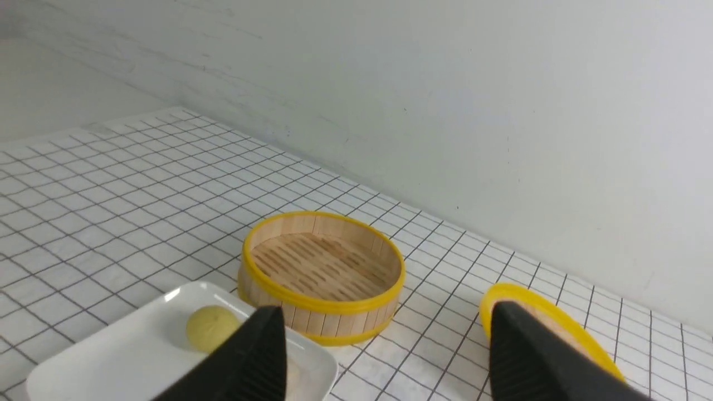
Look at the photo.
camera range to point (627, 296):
86.5 centimeters
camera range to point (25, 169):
83.8 centimeters
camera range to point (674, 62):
71.8 centimeters
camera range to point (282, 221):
75.2 centimeters
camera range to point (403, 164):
99.9 centimeters
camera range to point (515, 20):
80.3 centimeters
